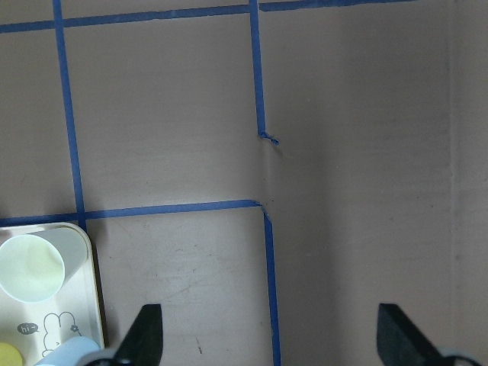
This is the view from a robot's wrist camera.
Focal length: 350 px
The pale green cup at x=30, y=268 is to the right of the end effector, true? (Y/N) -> N
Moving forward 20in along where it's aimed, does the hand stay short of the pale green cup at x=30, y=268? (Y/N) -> N
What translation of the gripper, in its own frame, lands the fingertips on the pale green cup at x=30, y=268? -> left by 11.0in / down by 3.0in / forward by 10.3in
